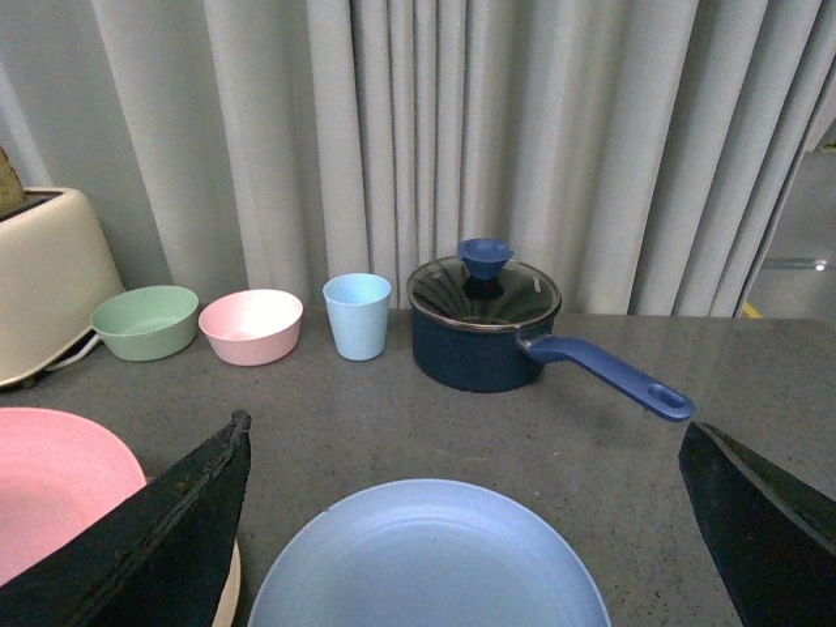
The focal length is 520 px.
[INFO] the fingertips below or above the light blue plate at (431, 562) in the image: above
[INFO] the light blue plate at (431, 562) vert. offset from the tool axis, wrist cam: down: 27.5 cm
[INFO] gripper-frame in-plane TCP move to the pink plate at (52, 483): left: 28.4 cm and down: 23.2 cm
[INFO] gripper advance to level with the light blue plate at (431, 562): 16.4 cm
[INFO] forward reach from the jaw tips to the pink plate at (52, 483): 19.7 cm
